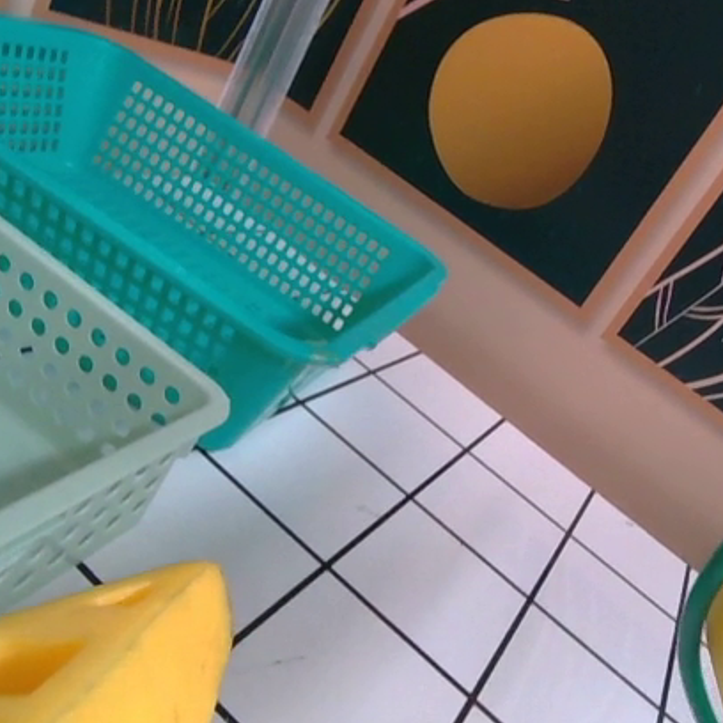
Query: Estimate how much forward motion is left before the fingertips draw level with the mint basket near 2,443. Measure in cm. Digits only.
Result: 19.4
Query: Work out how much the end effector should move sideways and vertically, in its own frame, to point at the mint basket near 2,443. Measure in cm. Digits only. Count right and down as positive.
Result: (-21.2, 11.2)
